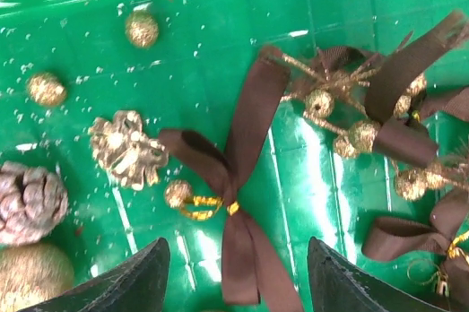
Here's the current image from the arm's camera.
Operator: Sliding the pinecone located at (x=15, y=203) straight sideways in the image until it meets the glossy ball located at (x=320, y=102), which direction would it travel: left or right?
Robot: right
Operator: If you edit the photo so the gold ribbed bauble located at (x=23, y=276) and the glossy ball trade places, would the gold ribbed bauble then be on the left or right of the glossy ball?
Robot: right
